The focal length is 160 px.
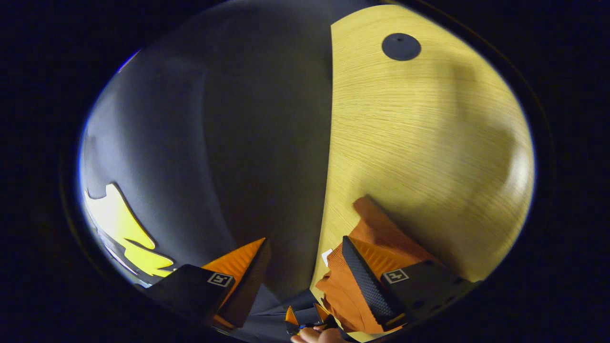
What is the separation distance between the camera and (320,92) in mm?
237

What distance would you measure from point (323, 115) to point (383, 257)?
0.263 metres

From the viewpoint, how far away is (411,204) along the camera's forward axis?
0.455 feet

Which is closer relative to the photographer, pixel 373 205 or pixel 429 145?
pixel 429 145

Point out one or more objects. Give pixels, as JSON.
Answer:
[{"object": "small white tag", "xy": [326, 255]}]

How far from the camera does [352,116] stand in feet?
0.687

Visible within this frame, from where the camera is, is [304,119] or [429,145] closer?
[429,145]

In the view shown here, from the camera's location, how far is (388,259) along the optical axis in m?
0.087

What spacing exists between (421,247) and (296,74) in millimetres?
329

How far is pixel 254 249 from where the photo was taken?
0.381ft

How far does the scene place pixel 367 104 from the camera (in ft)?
0.569

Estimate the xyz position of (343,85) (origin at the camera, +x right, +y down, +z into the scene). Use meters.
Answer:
(0.062, -0.169, 0.207)

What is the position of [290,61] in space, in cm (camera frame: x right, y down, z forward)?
(-2.5, -21.1, 18.4)

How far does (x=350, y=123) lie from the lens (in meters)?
0.220

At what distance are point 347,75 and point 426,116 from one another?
0.152 meters

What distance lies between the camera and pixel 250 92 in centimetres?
17.9

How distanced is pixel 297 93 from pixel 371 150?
0.513 ft

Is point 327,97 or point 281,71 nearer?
point 281,71
